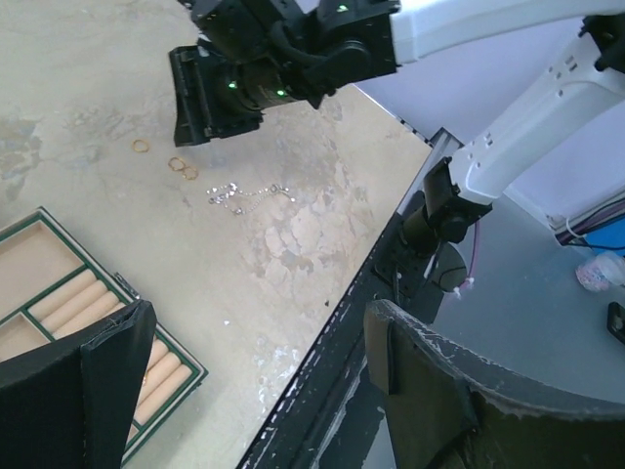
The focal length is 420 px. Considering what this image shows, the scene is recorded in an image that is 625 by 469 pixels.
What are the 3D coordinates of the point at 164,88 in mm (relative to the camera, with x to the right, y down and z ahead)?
(-216, -213, 600)

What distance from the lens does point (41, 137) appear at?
48.2 centimetres

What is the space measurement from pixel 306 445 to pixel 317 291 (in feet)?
0.600

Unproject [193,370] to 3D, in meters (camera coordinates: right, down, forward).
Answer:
(-0.109, 0.125, 0.377)

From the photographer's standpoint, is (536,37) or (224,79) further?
(536,37)

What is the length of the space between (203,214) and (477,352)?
421 mm

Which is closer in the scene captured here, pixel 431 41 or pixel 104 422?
pixel 104 422

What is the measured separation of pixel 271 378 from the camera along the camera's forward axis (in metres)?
0.465

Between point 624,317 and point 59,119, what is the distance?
0.947 metres

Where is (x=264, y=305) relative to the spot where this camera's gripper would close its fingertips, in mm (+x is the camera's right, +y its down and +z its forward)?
(-42, 59, 357)

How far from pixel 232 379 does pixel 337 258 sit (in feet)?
0.725

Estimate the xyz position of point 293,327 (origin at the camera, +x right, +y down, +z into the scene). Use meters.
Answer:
(-0.024, 0.113, 0.506)

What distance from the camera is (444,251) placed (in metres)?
0.663

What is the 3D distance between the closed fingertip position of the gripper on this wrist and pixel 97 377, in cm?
6.2

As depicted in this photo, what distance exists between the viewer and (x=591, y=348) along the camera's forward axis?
70.5cm

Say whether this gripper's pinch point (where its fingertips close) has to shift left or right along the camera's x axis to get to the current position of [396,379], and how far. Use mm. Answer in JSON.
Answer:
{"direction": "right", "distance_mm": 40}

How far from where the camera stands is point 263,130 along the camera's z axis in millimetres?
643

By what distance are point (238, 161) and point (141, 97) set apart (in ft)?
0.534

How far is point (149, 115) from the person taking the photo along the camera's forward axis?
56.5cm

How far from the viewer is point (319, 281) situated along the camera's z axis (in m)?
0.554

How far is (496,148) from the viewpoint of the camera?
1.539 ft

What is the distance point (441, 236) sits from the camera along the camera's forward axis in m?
0.562

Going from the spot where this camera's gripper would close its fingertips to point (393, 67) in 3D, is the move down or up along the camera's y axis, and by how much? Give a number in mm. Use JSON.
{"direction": "up", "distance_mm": 164}

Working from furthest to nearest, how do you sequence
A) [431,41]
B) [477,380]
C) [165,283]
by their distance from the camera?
[165,283] → [431,41] → [477,380]

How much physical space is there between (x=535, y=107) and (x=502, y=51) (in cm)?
33.1

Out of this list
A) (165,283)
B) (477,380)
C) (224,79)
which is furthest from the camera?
(165,283)

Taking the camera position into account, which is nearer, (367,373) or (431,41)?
(431,41)
